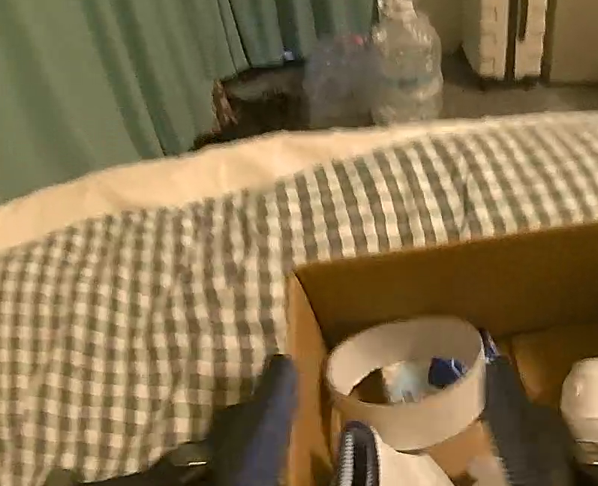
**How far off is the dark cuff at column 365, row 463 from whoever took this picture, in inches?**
6.7

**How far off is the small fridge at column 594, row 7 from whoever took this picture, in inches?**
54.3

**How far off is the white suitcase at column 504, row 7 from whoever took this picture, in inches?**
56.5

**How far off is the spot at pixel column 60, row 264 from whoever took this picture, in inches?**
14.6

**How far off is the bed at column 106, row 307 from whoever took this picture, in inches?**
13.8

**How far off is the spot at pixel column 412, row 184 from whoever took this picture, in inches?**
14.6

